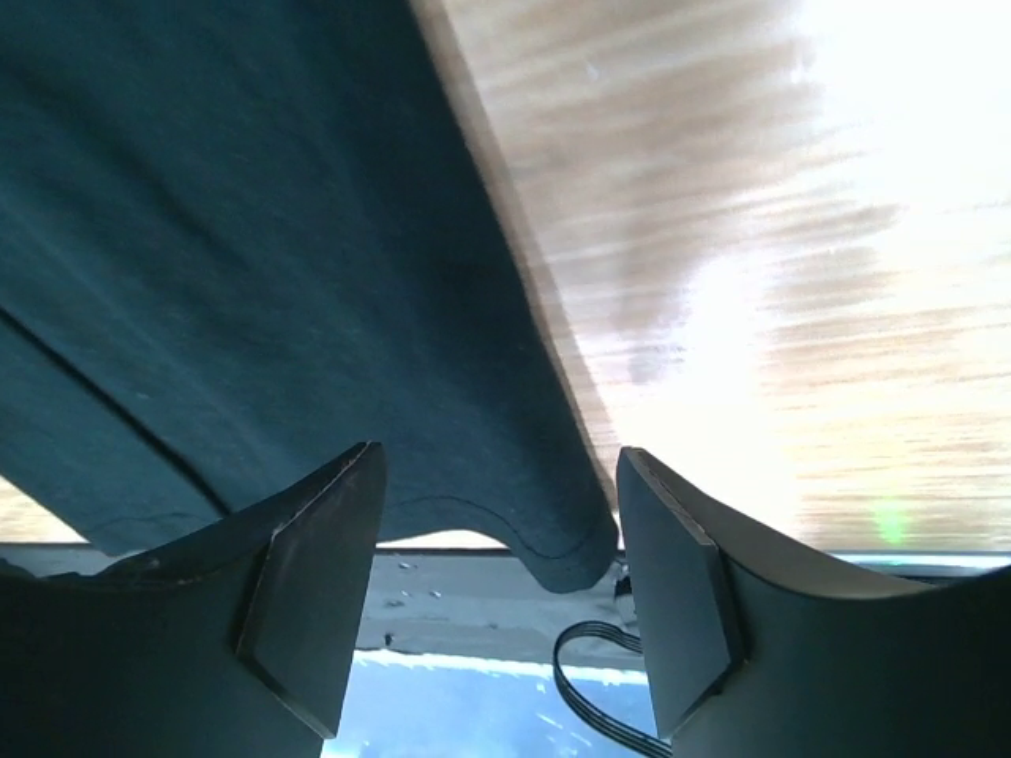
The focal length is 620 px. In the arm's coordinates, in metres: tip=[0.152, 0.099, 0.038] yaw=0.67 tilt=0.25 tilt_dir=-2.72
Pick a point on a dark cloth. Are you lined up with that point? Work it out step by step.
Dark cloth: at (258, 269)
Going straight down, the gripper lands at: (513, 399)
Error right in the image ≈ -0.065 m
Error up in the image ≈ 0.030 m
Image right, in the arm's axes = (cos(yaw), sin(yaw)) = (cos(0.67), sin(0.67)) = (0.784, 0.621)
Image up, in the arm's axes = (-sin(yaw), cos(yaw)) = (-0.621, 0.784)
Move = error right · image right + error up · image up = -0.065 · (0.784, 0.621) + 0.030 · (-0.621, 0.784) = (-0.070, -0.017) m
Goal = tip + move = (0.152, 0.099) + (-0.070, -0.017) = (0.082, 0.082) m
Length of the move = √((-0.070)² + (-0.017)²) = 0.072 m
Lined up (within 0.02 m)? 0.072 ≥ 0.02, so no
